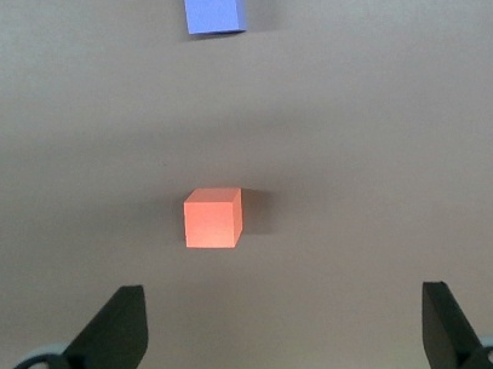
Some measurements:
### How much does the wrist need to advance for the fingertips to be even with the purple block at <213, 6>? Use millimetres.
It's 392 mm.

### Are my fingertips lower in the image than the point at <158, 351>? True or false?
False.

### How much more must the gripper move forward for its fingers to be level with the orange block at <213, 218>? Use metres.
0.411 m in the pointing direction.

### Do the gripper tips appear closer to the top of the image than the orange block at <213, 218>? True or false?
False.

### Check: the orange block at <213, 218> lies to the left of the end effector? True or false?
true

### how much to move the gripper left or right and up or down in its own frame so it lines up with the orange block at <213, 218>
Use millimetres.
Move 112 mm to the left and 111 mm down.

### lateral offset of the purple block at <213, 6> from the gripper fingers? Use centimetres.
Roughly 10.2 cm to the left.

